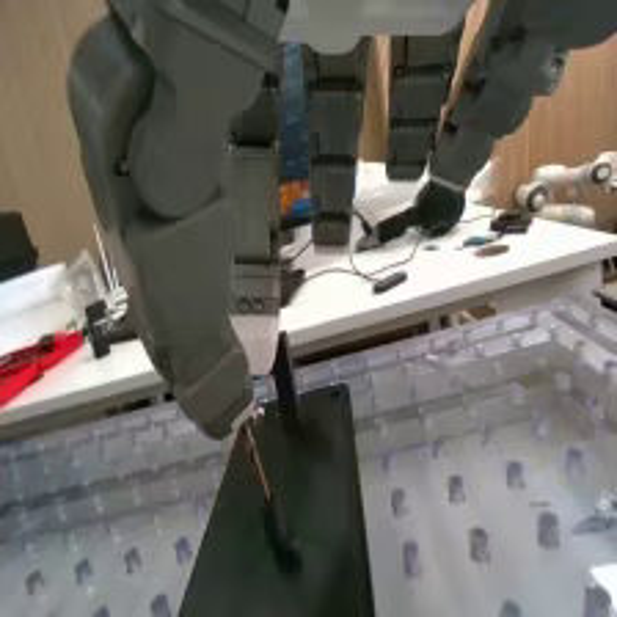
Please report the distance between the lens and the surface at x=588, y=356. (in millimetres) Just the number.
216
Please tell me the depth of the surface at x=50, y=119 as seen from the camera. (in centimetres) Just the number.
257.8
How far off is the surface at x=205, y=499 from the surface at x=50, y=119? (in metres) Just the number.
3.134
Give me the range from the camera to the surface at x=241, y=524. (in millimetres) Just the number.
161
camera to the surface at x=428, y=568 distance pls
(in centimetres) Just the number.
13.4
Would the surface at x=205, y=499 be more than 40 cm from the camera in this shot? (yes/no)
no
